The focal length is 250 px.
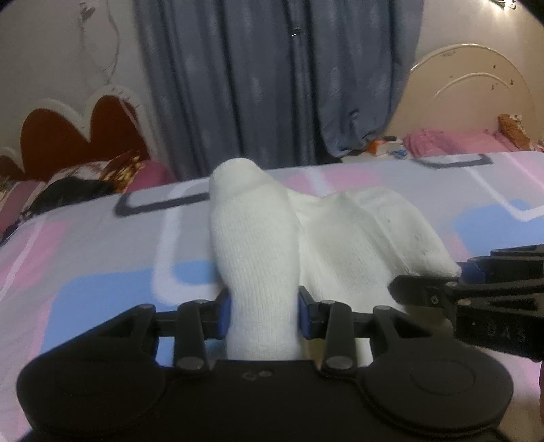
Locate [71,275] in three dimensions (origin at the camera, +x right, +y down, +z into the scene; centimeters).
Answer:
(-26.4, 5.8, 26.6)

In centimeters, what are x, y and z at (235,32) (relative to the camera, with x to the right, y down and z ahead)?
(-12.8, -84.6, 82.0)

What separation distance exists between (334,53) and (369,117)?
348 mm

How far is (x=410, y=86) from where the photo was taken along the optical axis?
3.293ft

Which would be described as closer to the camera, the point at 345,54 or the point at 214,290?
the point at 214,290

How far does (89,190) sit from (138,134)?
469mm

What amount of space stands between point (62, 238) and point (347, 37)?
1213 millimetres

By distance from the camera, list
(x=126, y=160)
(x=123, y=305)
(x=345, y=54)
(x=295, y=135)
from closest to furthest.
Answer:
(x=123, y=305)
(x=345, y=54)
(x=126, y=160)
(x=295, y=135)

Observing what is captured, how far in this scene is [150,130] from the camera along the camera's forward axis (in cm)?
109.0

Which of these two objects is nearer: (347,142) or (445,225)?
(445,225)

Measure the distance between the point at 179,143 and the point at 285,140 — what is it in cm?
52.8

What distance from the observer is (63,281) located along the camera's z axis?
25.8cm

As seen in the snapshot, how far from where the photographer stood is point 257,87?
1.015 m

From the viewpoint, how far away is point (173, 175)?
1248 millimetres

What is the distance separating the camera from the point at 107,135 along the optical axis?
104.4 cm

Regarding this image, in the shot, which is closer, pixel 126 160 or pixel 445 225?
pixel 445 225

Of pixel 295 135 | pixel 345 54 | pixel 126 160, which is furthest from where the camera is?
pixel 295 135

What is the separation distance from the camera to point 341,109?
1.054 metres

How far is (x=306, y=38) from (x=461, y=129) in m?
1.102

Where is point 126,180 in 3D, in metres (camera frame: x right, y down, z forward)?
(-0.617, -0.233, 0.992)

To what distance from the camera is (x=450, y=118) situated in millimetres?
1102

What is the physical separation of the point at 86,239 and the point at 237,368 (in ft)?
1.210

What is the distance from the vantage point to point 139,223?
0.338 meters
